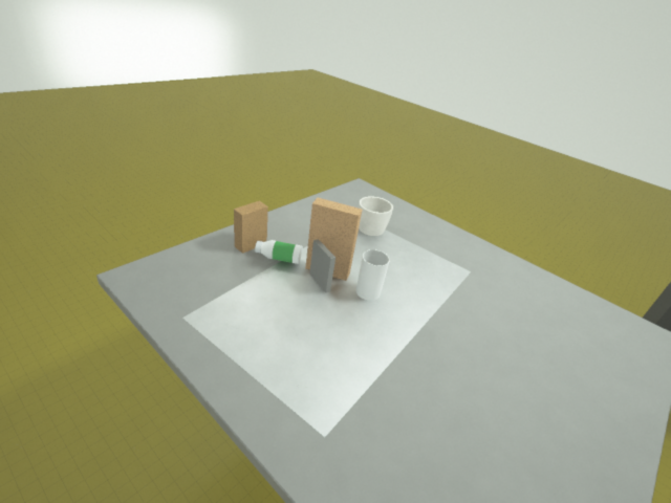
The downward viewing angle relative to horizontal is 35°.
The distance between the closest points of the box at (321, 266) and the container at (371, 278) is 6.4 centimetres.
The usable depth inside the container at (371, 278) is 9.8 centimetres.
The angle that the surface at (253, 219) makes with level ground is 90°.
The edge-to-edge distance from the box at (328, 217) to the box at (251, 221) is 13.8 centimetres.
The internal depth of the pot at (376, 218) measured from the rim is 8.3 centimetres.
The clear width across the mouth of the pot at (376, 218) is 9.3 centimetres.
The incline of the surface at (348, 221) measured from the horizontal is 90°.
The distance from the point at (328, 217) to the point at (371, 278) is 17.3 centimetres.
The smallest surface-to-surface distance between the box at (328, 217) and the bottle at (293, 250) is 2.0 centimetres.
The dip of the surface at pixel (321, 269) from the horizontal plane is 90°.
